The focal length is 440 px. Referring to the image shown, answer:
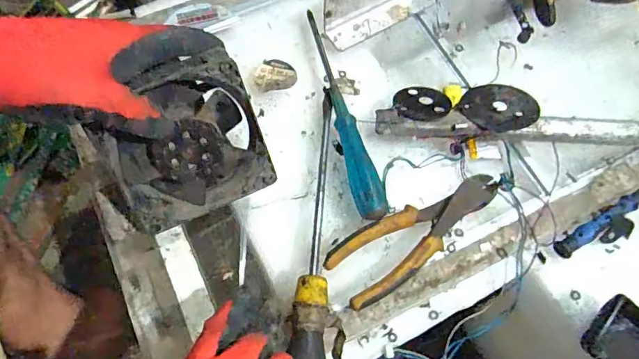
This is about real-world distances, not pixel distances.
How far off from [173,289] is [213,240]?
5.3 centimetres

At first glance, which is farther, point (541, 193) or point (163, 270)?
point (541, 193)

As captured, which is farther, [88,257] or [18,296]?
[88,257]

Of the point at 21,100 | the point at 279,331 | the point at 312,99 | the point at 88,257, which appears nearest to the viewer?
the point at 21,100

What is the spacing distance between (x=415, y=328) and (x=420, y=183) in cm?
13.2

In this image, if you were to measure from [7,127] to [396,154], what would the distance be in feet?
2.164

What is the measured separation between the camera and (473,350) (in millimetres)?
588

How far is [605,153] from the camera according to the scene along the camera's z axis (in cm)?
44.3

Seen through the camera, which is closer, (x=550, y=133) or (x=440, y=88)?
(x=550, y=133)

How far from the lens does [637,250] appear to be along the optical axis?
0.409 metres

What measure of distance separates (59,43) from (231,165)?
0.155m

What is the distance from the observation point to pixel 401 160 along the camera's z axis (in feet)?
1.397

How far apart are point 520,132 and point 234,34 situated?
0.311 m

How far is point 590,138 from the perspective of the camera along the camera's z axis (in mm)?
425

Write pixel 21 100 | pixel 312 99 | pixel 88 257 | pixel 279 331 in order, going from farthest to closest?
1. pixel 88 257
2. pixel 312 99
3. pixel 279 331
4. pixel 21 100

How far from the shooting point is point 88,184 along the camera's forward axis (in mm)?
759

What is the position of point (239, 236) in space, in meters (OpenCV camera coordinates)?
(-0.073, 0.052, 0.401)

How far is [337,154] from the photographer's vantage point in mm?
429

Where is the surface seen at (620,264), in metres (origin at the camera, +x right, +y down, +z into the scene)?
(0.277, 0.078, 0.405)

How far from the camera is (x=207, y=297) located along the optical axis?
374 mm

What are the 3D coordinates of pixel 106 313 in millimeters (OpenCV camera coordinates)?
(-294, 185, 608)

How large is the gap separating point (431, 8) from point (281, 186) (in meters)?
0.271

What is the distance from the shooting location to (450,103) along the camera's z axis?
0.436m
